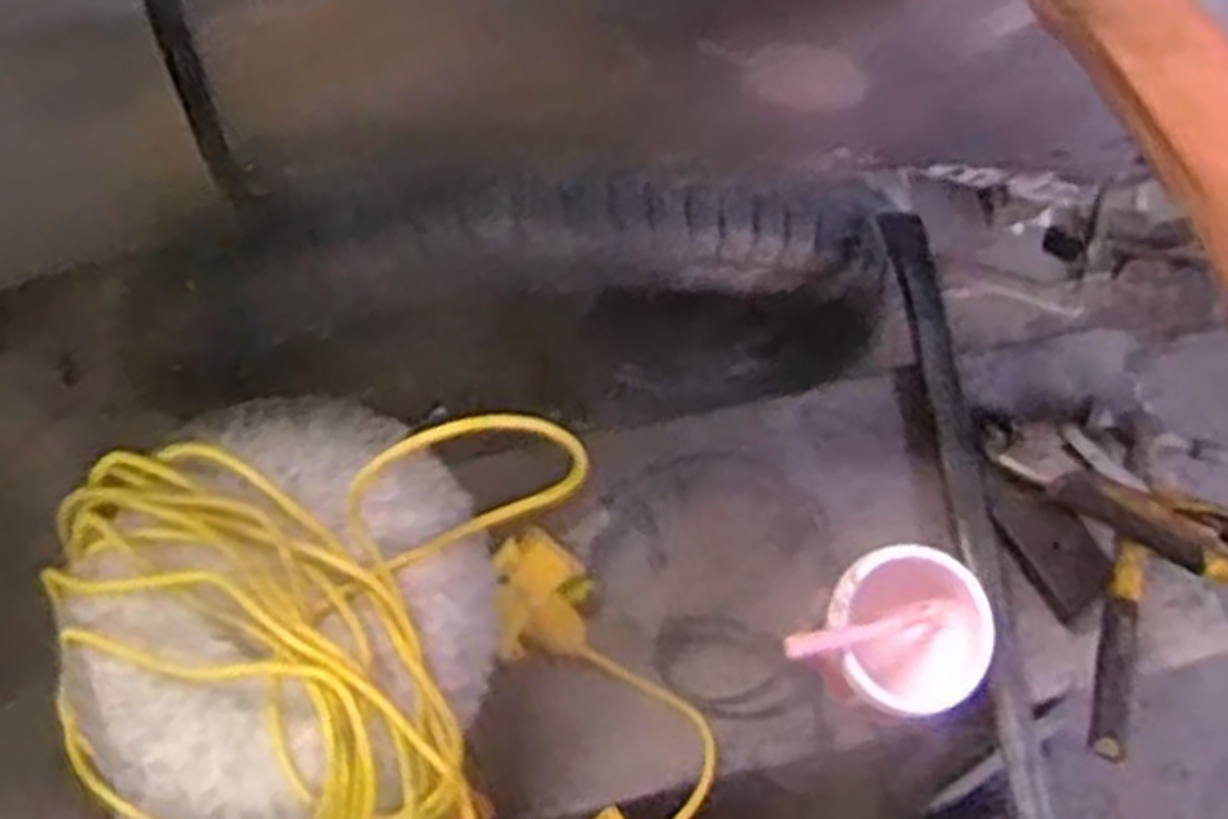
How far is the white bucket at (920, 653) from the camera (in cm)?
83.4
